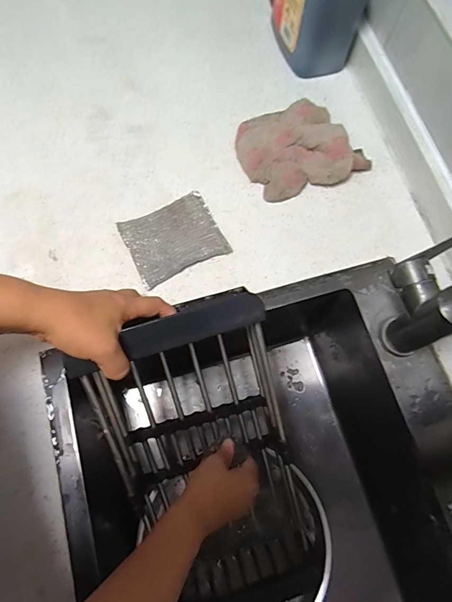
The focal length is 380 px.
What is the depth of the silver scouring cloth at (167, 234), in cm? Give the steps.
Edge pixels: (130, 256), (213, 218)
True span ≈ 11.0 cm
Span in the image = √((213 - 130)² + (256 - 218)²) = 91 px
Depth = focal length · true span / span in the image = 380 · 11.0 / 91 = 45.9 cm
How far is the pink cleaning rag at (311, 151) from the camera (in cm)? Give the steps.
Edge pixels: (242, 170), (345, 130)
True span ≈ 14.4 cm
Span in the image = √((345 - 242)² + (170 - 130)²) = 110 px
Depth = focal length · true span / span in the image = 380 · 14.4 / 110 = 49.7 cm
